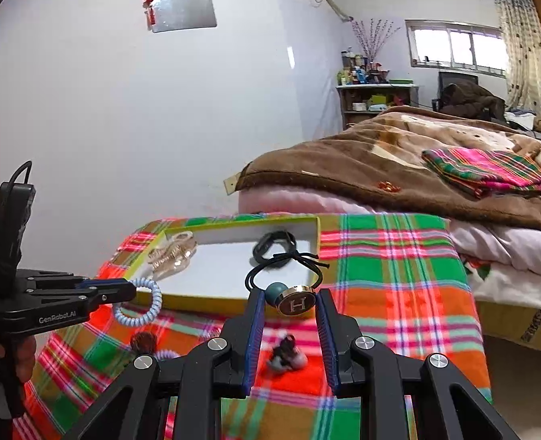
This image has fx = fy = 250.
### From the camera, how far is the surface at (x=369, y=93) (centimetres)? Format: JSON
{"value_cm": 204}

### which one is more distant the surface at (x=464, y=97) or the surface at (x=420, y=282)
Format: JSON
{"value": "surface at (x=464, y=97)"}

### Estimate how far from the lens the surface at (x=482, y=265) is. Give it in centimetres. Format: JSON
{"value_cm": 34}

